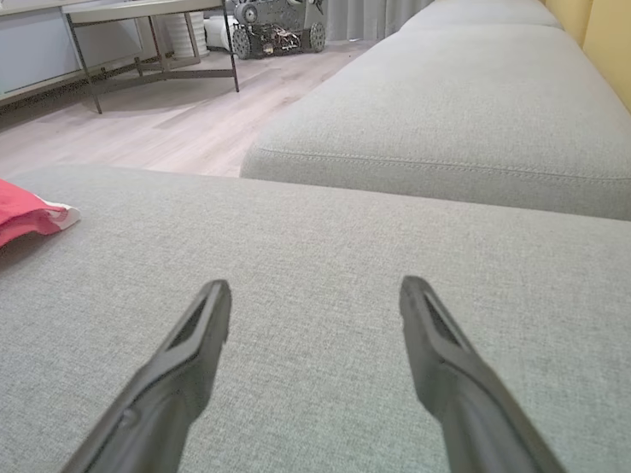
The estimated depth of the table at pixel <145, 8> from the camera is one hundred ninety-four centimetres.
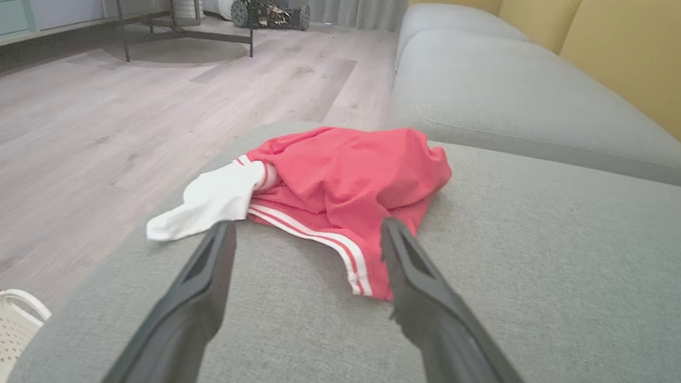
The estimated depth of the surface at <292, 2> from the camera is three hundred twenty-five centimetres.
